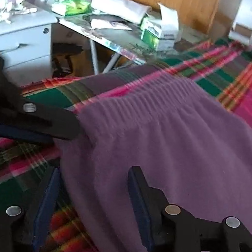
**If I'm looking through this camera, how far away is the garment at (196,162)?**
0.138 metres.

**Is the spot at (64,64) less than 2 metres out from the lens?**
Yep.

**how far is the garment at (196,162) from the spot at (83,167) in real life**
0.077 metres.

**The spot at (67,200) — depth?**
0.121 metres.

